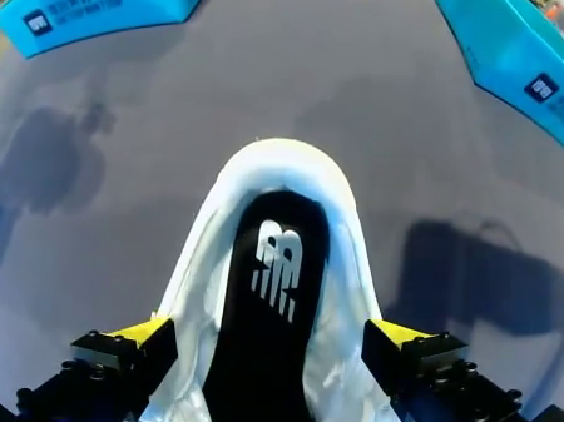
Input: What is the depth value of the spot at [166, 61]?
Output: ~243mm.
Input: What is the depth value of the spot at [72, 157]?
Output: ~209mm.
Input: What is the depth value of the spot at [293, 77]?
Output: ~244mm.
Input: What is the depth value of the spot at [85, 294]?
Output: ~179mm.
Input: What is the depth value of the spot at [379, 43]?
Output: ~271mm.
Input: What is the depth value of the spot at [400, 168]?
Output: ~227mm.
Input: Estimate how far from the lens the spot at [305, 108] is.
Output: ~235mm.
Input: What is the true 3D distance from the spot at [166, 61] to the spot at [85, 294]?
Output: ~256mm.
